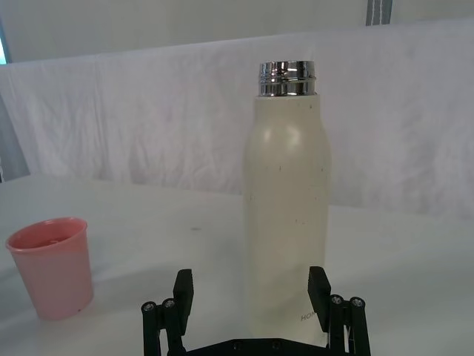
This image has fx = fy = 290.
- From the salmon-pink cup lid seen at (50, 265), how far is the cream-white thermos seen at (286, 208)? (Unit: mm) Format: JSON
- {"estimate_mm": 216}
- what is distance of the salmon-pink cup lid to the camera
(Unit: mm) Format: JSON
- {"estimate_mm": 258}
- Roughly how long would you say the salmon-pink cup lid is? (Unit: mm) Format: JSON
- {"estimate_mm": 100}
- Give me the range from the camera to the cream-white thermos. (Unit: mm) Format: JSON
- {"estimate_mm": 207}
